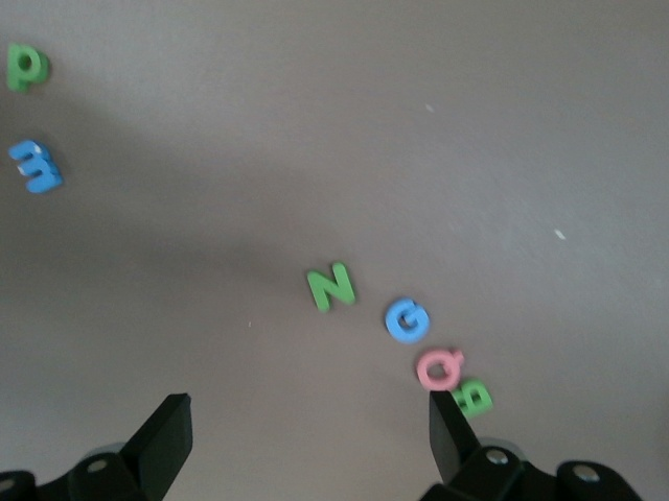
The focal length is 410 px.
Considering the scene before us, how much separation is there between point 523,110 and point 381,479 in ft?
1.022

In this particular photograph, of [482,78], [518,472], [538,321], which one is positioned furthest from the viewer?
[538,321]

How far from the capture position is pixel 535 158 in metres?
0.291

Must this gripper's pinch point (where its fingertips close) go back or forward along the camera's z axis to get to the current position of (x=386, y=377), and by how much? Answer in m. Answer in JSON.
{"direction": "forward", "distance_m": 0.159}

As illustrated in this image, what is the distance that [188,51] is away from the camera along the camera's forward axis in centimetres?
29.4

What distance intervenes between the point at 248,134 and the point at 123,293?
0.164 m

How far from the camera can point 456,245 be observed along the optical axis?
304mm

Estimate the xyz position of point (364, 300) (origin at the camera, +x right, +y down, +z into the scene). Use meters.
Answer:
(0.021, 0.037, 0.315)

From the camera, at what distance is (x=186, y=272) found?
1.050ft

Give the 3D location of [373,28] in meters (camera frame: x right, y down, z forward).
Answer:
(0.026, -0.159, 0.285)

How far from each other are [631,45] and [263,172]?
0.272 m

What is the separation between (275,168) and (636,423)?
13.53 inches

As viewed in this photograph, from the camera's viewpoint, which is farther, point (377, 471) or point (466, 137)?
point (377, 471)

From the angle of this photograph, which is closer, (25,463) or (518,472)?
(518,472)

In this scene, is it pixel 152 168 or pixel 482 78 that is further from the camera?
pixel 152 168

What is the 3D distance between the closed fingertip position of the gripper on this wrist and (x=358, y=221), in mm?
167

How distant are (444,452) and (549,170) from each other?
23.8 cm

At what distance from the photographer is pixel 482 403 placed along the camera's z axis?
313mm

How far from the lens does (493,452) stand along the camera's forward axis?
0.342 ft

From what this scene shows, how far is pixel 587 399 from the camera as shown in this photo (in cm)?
31.4

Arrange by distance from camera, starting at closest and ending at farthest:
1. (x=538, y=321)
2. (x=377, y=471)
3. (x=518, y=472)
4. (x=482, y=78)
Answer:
(x=518, y=472) → (x=482, y=78) → (x=538, y=321) → (x=377, y=471)

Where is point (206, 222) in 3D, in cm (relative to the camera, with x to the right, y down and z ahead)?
(-10.1, -2.3, 31.3)

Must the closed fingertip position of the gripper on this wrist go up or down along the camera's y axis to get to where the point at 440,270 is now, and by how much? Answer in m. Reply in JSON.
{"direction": "up", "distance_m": 0.045}

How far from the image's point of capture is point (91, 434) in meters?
0.347

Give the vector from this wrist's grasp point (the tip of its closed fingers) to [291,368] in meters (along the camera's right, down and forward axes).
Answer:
(-0.026, 0.035, 0.163)

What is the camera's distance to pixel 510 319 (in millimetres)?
310

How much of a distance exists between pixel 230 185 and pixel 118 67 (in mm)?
120
